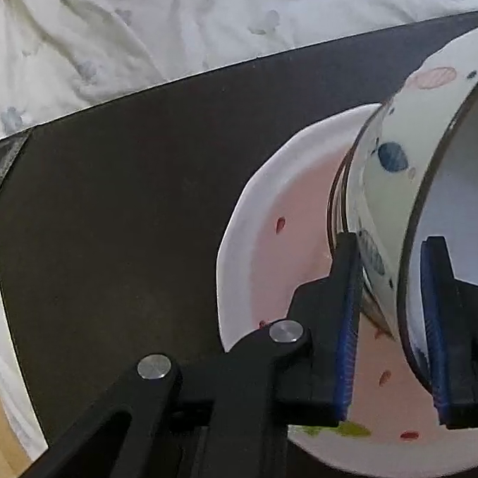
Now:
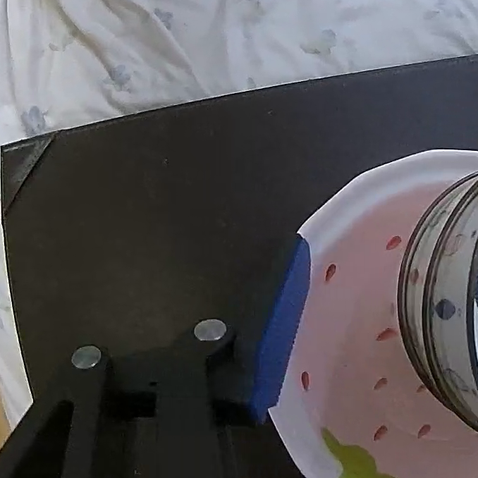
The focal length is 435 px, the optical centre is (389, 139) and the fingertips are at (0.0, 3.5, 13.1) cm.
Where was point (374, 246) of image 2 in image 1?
[317, 195]
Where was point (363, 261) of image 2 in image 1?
[310, 213]
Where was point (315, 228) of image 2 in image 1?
[260, 184]
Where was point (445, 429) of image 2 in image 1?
[406, 375]
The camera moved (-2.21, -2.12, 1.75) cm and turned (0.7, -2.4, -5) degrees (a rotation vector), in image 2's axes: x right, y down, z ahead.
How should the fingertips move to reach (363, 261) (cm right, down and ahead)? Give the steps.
Match in image 1: (310, 213)
Lens distortion: small
Corrected for the turn = (310, 213) rotated by (-0.7, 2.4, 5) degrees = (322, 212)
Disparity in y = 212 - 261 = -49 px
Pixels from centre = 212 - 139 = 73 px
Depth = (focal length * move down - pixels from centre * move ahead) / disparity = (435 * (-2.12) - 73 * 1.75) / (-49) = (-922.2 - 127.75) / (-49) = -1049.95 / (-49) = 21.4 cm
Right of the camera ≈ -1.3 cm
Down from the camera ≈ 6.2 cm
From the fingertips = (right, down, depth) - fingertips = (-1.3, 6.2, 21.4) - (0.0, 3.5, 13.1) = (-1.3, 2.7, 8.3) cm
Between the fingers? no
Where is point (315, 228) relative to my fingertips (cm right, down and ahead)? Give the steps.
Match in image 1: (260, 184)
Lens distortion: small
Corrected for the turn = (260, 184) rotated by (-0.7, 2.4, 5) degrees = (276, 178)
Disparity in y = 178 - 228 = -50 px
Pixels from centre = 178 - 139 = 39 px
Depth = (focal length * move down - pixels from centre * move ahead) / disparity = (435 * (-2.12) - 39 * 1.75) / (-50) = (-922.2 - 68.25) / (-50) = -990.45 / (-50) = 19.8 cm
Right of the camera ≈ -3.4 cm
Down from the camera ≈ 4.2 cm
From the fingertips = (right, down, depth) - fingertips = (-3.4, 4.2, 19.8) - (0.0, 3.5, 13.1) = (-3.4, 0.7, 6.7) cm
Between the fingers? no
